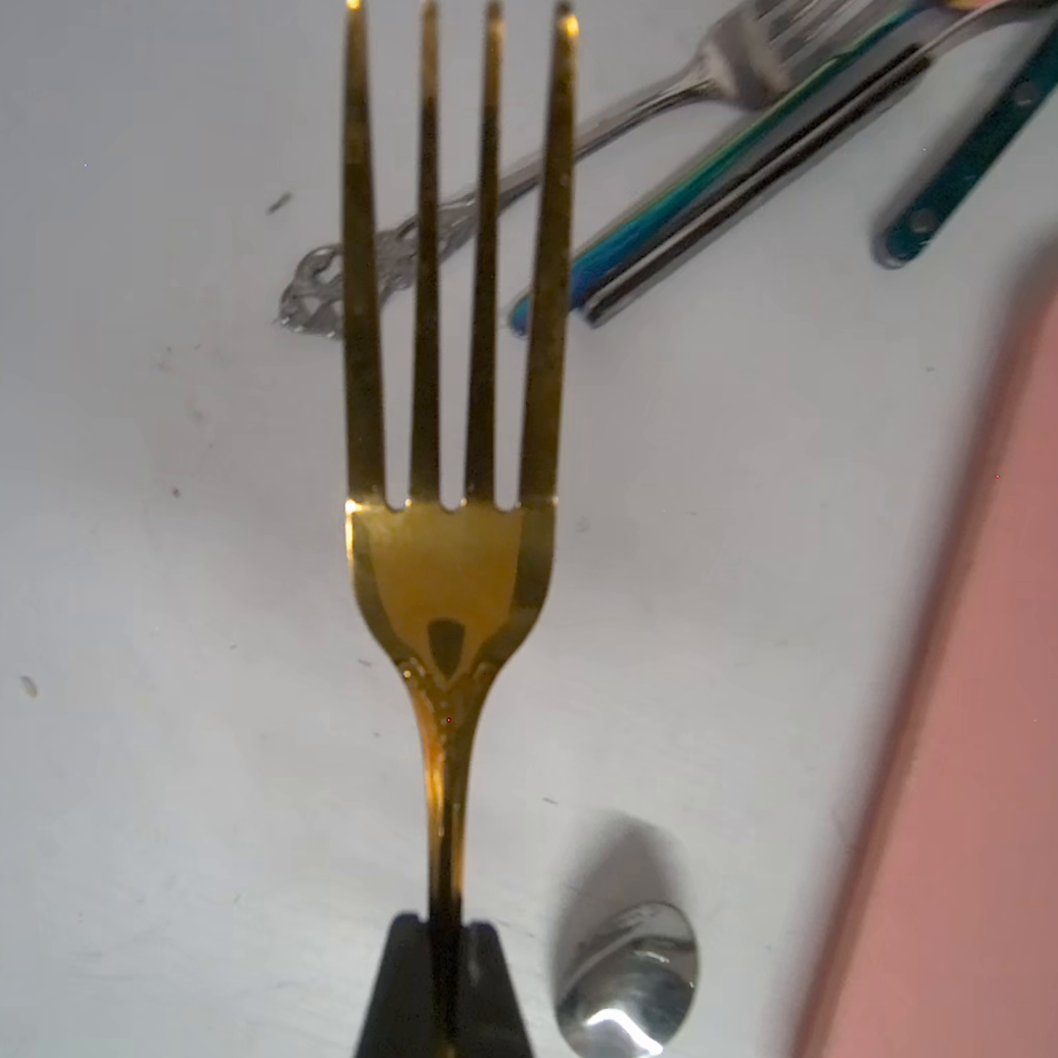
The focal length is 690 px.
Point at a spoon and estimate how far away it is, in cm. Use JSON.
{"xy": [634, 974], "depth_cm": 18.0}
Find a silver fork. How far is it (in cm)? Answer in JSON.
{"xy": [811, 8], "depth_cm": 20.2}
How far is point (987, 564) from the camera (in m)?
0.20
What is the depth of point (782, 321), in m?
0.20
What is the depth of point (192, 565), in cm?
19.2
